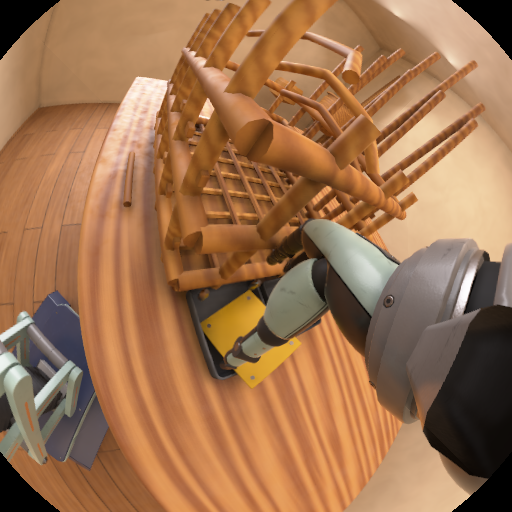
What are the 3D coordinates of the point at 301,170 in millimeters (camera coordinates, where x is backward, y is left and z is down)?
(-107, -27, -52)

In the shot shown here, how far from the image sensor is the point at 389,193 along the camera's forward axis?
0.193 m

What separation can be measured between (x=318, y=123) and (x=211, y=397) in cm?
67.9

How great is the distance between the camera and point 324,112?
0.339 metres

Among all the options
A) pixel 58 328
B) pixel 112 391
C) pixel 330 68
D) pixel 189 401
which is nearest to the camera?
pixel 112 391

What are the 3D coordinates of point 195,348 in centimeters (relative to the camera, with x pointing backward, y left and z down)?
(-24.8, 8.7, 13.3)

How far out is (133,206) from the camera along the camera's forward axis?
11.72 inches

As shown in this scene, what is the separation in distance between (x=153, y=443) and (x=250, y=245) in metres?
0.287

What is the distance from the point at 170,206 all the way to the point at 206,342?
0.205m

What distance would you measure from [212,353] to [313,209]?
0.438 meters

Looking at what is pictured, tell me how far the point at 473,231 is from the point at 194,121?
8.871 ft

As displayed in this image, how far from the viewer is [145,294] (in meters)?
0.246

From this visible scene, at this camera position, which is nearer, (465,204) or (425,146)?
(425,146)

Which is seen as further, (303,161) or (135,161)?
(135,161)

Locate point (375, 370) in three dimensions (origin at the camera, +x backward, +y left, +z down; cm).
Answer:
(-4.3, -3.6, 3.4)

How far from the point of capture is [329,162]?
11.1 centimetres

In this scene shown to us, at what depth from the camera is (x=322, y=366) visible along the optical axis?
344 mm

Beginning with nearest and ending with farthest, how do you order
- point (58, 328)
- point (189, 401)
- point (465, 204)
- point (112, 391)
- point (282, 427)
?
point (112, 391) < point (189, 401) < point (282, 427) < point (58, 328) < point (465, 204)

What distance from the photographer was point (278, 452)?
205 mm

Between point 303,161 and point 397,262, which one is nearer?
point 397,262

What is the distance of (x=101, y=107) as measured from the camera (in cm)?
126.2

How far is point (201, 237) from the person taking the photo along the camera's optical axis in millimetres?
153

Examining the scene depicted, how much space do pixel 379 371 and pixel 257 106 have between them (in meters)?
0.131
